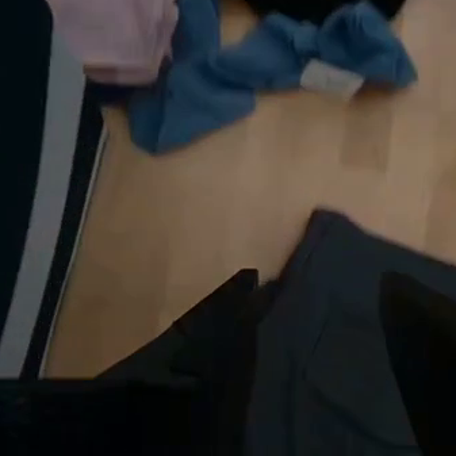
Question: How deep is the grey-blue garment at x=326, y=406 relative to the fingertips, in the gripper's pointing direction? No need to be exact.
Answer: It's 16 cm.

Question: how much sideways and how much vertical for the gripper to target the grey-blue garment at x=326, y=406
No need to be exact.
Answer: 2 cm to the right and 19 cm down, then it's aligned.

